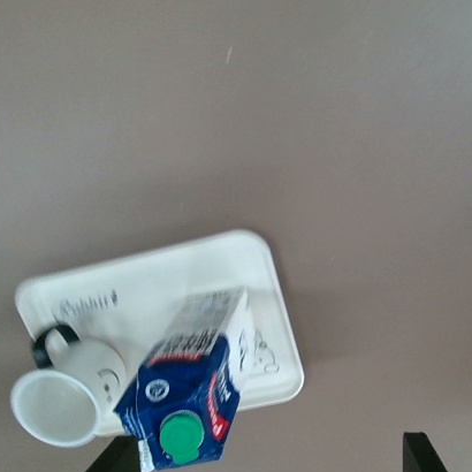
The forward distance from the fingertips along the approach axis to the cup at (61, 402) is 0.331 metres.
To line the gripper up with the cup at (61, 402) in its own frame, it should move 0.259 metres left and 0.121 metres down.
